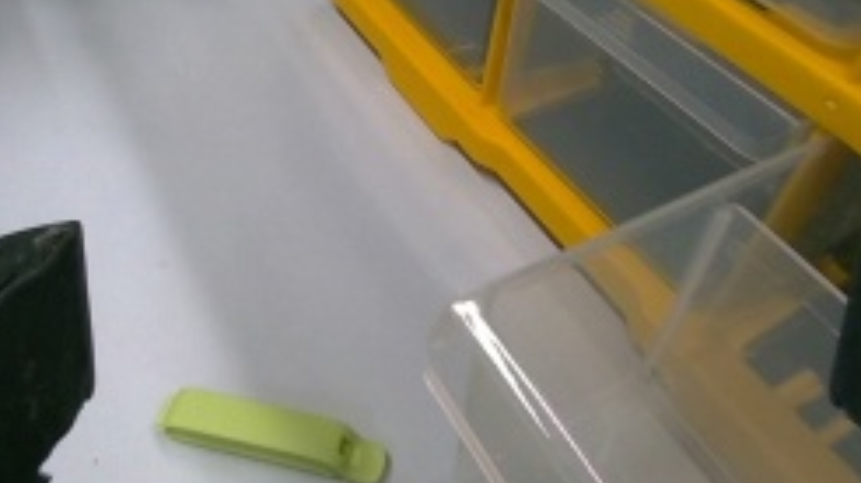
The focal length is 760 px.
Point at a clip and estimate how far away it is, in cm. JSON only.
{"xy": [274, 439], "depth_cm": 21.7}
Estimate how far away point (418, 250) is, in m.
0.283
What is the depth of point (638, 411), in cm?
23.7
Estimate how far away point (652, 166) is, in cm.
23.9
